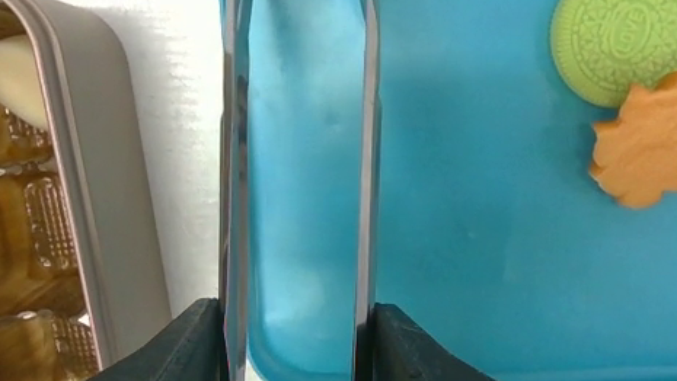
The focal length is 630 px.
Right now, the blue tray at (510, 282) is 9.7 cm from the gripper tips.
To line the gripper up with the orange leaf-shaped cookie at (664, 140), it needs to move 10.8 cm to the right.
With respect to the fingers, the green round cookie at (626, 29) is located on the right.
